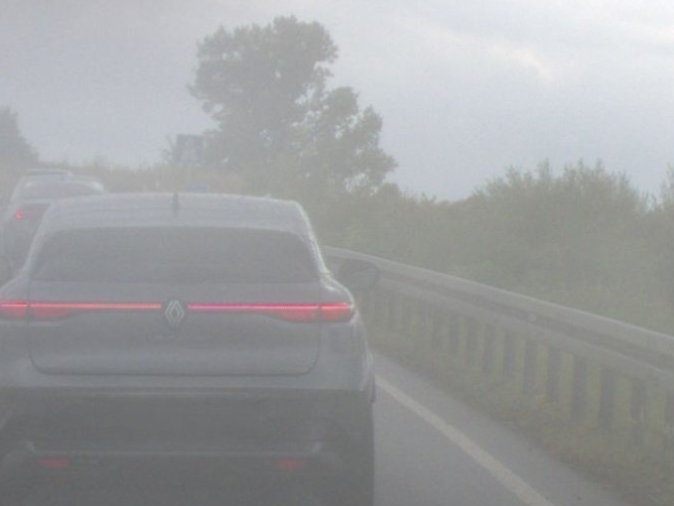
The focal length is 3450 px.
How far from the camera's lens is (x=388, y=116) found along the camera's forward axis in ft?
45.7

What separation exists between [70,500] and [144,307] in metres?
0.82

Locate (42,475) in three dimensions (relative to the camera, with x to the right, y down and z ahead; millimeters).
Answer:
(-1171, 878, 13733)

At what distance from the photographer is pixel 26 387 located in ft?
45.0

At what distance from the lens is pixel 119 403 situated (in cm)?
1376

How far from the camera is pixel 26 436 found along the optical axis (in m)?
13.7

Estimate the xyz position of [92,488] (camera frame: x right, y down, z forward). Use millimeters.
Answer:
(-975, 933, 13764)

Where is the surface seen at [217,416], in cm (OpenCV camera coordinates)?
(-48, 65, 1377)

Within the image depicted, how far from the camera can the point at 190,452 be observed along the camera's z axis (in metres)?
13.7

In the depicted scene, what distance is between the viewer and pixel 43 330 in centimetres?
1382

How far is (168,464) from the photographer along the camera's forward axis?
1375 cm

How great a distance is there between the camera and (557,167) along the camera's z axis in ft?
45.1

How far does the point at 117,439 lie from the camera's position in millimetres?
13756

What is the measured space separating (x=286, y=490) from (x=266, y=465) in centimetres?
14
